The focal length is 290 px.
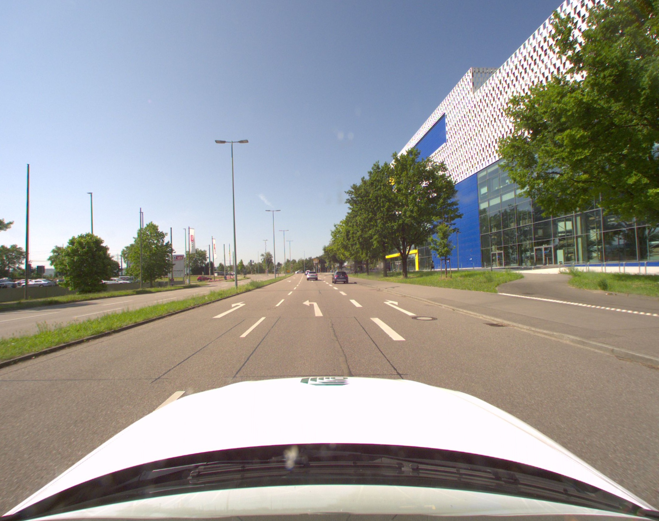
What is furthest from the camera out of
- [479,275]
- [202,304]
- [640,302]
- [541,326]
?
[479,275]

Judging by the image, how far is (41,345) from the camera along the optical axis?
550 centimetres

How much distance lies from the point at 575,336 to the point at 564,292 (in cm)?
844

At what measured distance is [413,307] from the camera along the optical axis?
460 inches

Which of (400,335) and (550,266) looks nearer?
(400,335)

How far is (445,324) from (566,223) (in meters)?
54.3

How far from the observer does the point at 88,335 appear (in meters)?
6.61

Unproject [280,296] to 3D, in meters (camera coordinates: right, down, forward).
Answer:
(-2.94, 2.12, 16.97)

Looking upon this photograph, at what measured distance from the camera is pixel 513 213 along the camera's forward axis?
2239 inches

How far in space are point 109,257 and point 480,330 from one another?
123 ft

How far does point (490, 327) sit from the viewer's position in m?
7.62

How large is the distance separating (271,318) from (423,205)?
25856mm

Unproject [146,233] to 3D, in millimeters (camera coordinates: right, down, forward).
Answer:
(-28647, -4129, 44518)

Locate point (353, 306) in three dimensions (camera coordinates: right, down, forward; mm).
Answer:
(981, 1887, 12020)

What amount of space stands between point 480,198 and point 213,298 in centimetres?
4520

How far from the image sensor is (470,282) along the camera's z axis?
1933cm

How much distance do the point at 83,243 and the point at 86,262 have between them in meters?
1.98

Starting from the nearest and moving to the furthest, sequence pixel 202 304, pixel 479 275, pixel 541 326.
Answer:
pixel 541 326, pixel 202 304, pixel 479 275

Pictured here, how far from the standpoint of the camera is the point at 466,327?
7602 millimetres

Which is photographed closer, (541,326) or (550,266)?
(541,326)

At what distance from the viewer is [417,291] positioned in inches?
699

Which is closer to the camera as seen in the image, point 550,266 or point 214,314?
point 214,314

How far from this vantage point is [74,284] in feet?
99.2
